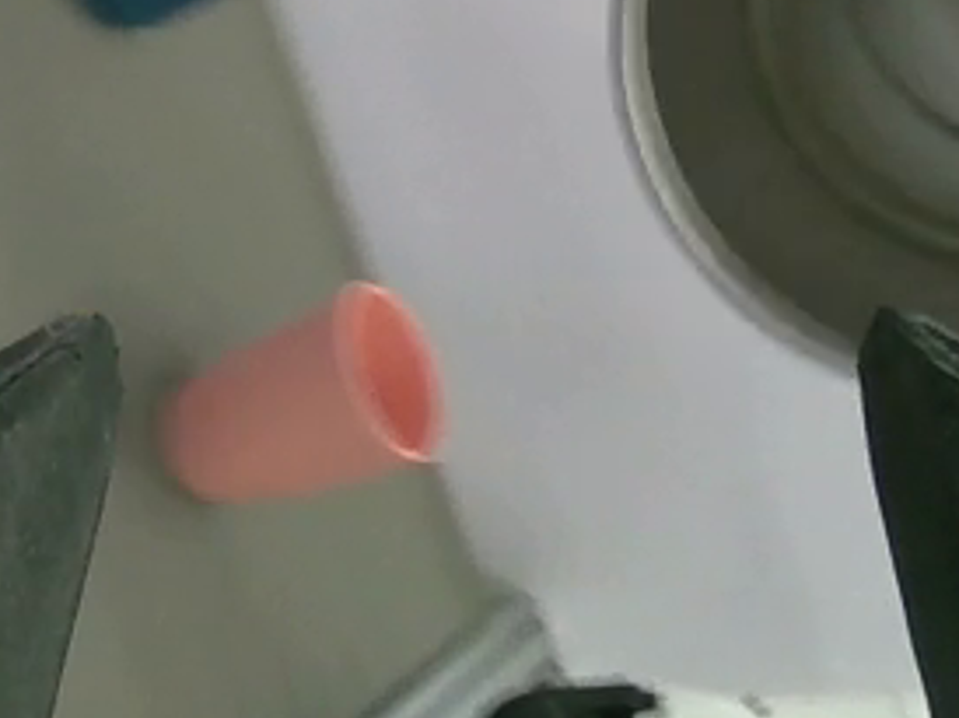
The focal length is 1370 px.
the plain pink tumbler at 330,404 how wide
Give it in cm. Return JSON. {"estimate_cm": 7}
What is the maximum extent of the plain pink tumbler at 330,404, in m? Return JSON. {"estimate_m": 0.12}
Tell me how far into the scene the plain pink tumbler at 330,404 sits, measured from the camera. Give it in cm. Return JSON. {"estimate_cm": 55}
